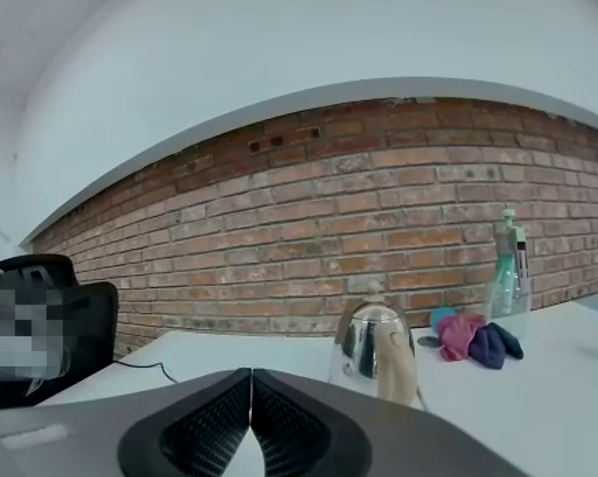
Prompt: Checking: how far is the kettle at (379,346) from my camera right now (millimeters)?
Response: 275 mm

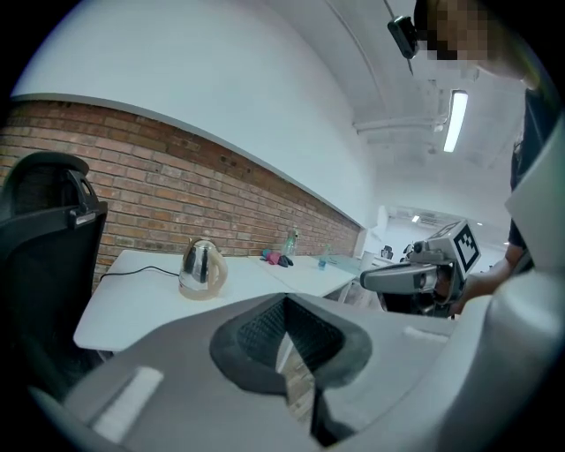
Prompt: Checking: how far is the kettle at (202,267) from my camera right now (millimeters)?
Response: 396 mm

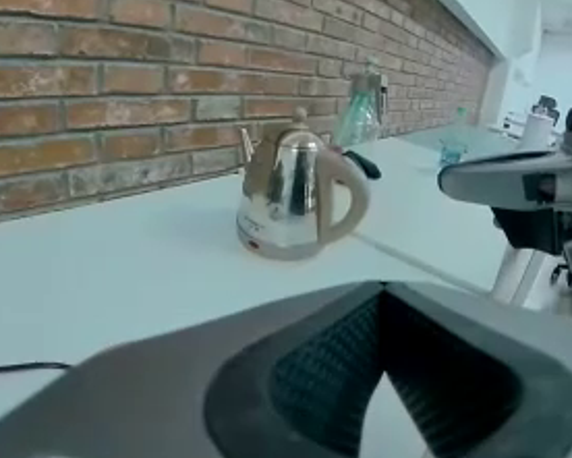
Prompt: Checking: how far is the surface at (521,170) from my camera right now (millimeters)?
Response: 169 mm

